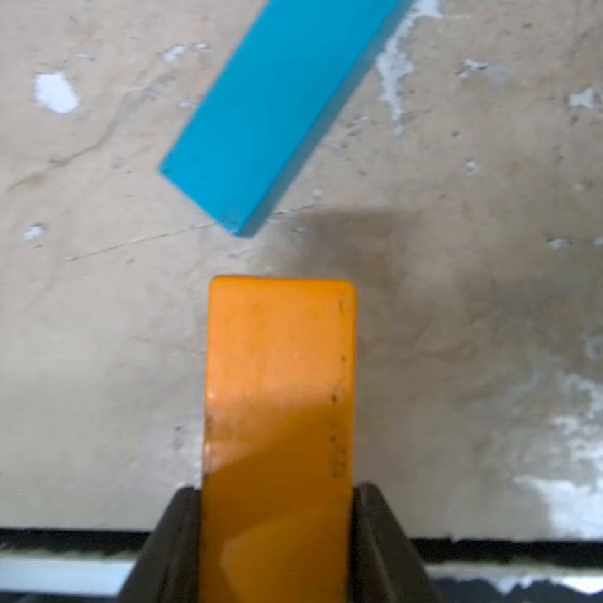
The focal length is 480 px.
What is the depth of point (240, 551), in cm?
8.6
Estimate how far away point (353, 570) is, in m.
0.087
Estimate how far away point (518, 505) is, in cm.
11.8
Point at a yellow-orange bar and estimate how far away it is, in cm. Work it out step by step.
Position in the image: (283, 326)
Edge pixels: (204, 472), (351, 477)
Size in pixels = sqrt((351 - 204)**2 + (477 - 472)**2) = 147 px
Real size ~ 2.7 cm
Distance from the camera = focal length * real size / size in pixels = 480 * 2.7 / 147 = 8.8 cm
